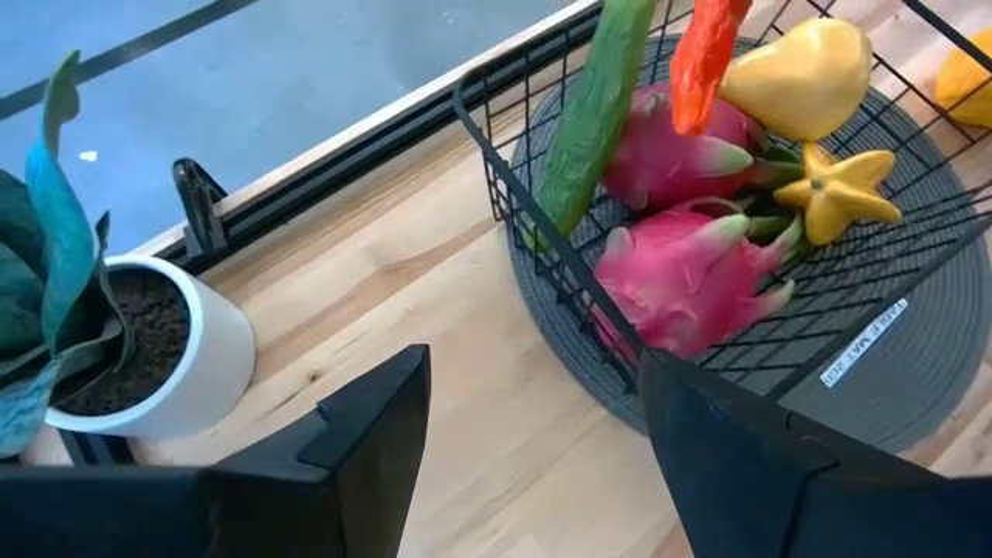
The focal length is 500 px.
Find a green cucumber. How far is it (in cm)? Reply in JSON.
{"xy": [589, 107], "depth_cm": 29.3}
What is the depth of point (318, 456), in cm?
6.0
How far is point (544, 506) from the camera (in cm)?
31.7
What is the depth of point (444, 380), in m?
0.342
